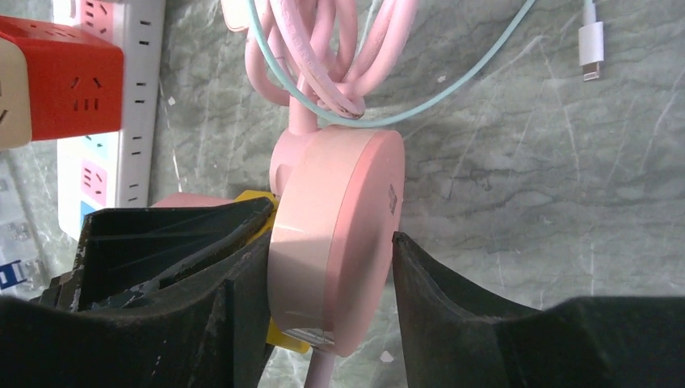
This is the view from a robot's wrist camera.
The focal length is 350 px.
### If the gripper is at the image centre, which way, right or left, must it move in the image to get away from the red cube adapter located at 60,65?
right

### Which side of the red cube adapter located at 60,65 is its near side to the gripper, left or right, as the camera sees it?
right

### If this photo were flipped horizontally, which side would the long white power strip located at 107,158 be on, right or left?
right

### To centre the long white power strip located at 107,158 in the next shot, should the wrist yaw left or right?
left

